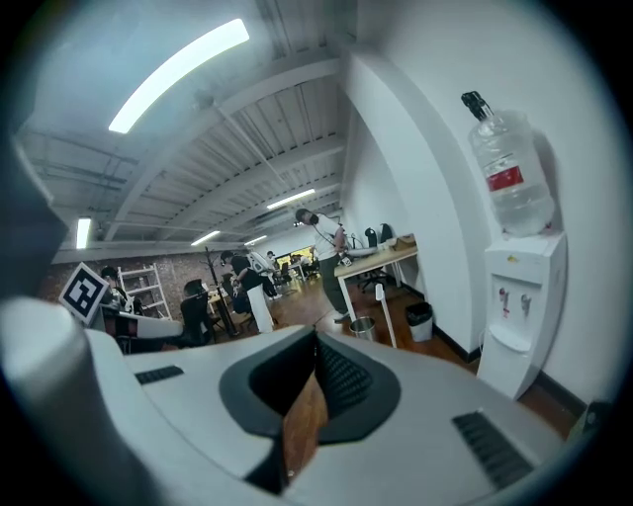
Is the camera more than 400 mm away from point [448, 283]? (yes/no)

yes

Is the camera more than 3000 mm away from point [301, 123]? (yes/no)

no

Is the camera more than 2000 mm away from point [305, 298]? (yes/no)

yes

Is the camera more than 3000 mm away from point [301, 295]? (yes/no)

yes

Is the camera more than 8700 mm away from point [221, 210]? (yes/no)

no

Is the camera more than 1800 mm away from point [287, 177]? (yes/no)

yes

